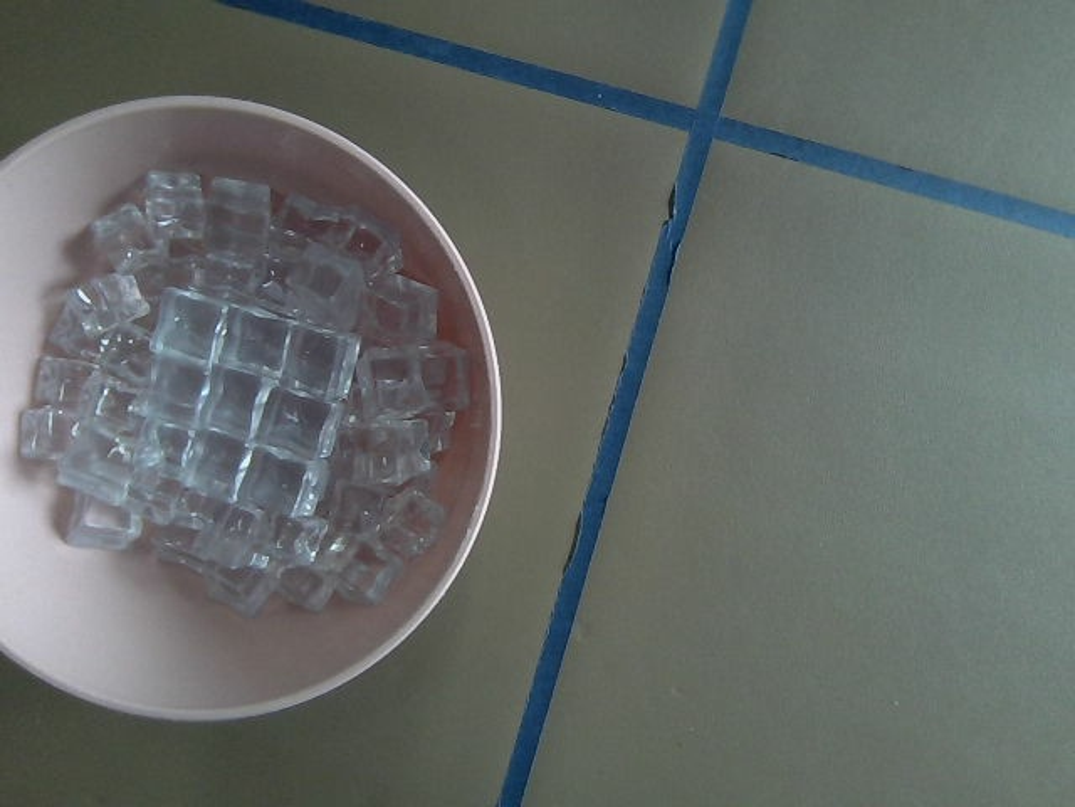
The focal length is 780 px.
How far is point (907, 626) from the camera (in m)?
0.340
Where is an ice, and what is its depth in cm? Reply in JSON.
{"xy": [98, 525], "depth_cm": 30.1}
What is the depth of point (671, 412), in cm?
34.0
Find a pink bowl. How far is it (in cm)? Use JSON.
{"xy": [121, 629], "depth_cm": 28.9}
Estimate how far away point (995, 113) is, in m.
0.333
